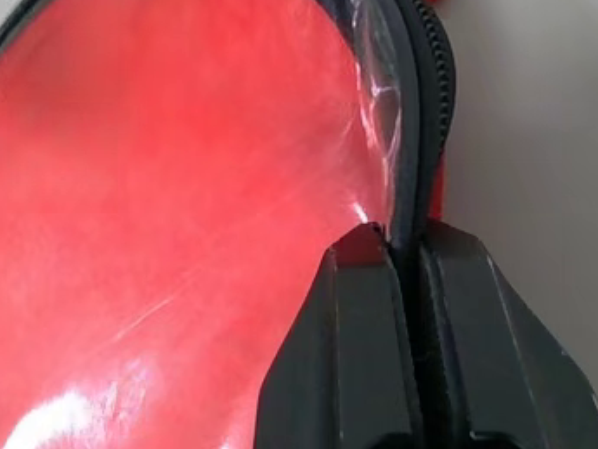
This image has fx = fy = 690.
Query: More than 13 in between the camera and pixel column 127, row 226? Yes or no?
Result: No
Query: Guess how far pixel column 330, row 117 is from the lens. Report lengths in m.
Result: I'd estimate 0.110 m.
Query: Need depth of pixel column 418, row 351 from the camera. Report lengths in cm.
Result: 7.5 cm or so.
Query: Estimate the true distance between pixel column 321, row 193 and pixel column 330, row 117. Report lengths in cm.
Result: Somewhere around 1.2 cm.
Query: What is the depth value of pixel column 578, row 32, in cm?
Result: Roughly 11.6 cm.
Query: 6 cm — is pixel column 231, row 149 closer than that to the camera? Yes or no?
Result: No
